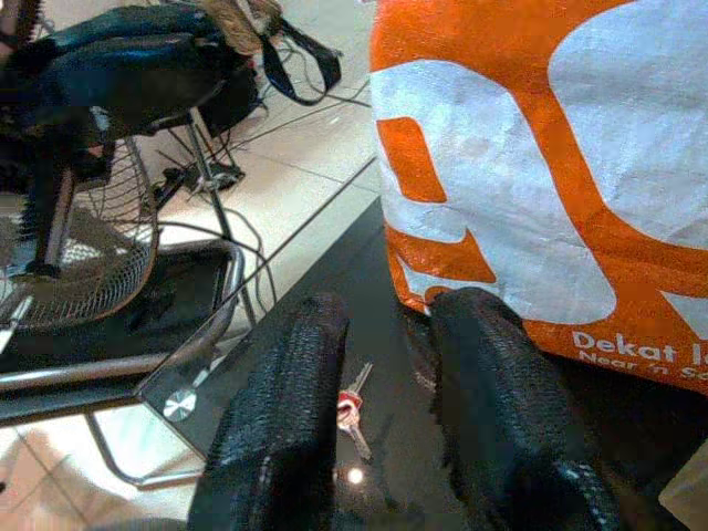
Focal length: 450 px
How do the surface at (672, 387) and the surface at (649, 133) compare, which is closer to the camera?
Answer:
The surface at (649, 133).
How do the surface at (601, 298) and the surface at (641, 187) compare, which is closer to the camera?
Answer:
The surface at (641, 187).
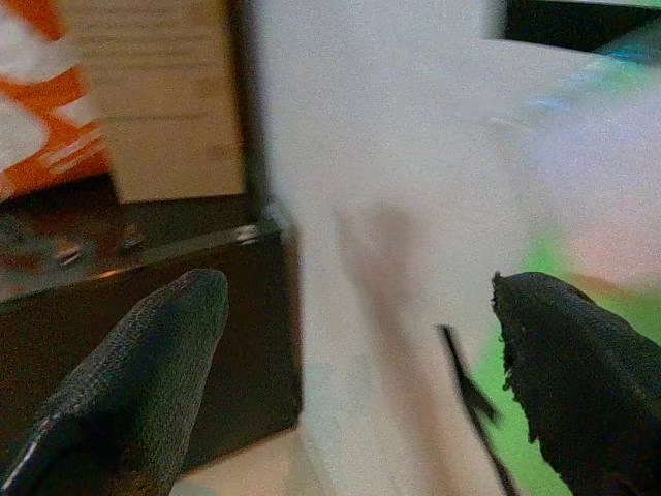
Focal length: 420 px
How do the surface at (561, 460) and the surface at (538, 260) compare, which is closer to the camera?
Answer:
The surface at (561, 460).
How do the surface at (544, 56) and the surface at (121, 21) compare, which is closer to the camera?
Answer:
The surface at (544, 56).
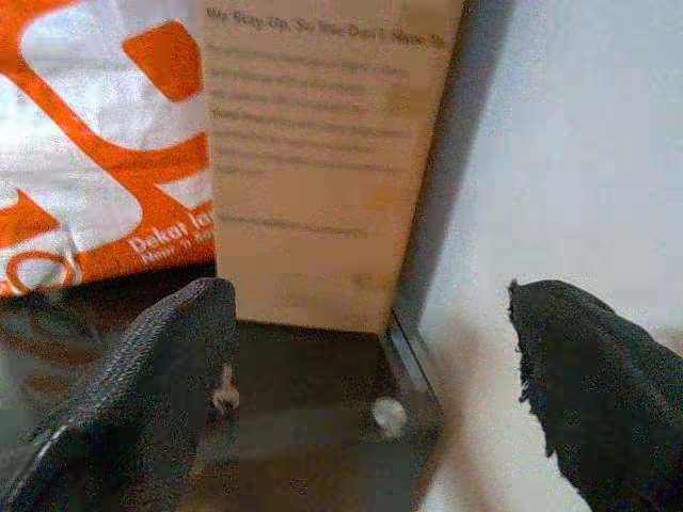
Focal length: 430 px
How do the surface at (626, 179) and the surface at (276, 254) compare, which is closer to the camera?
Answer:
The surface at (626, 179).
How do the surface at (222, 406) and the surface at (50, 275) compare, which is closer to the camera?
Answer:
The surface at (222, 406).
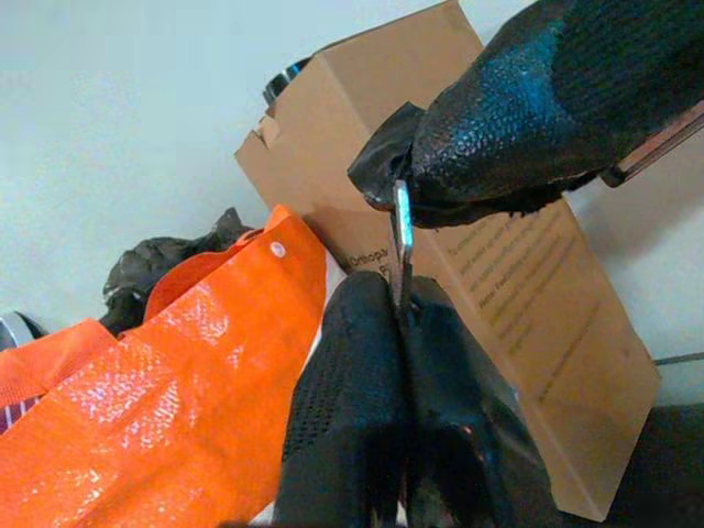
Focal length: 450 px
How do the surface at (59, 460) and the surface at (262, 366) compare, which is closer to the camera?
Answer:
The surface at (59, 460).
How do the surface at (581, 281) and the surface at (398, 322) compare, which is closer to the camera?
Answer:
The surface at (398, 322).
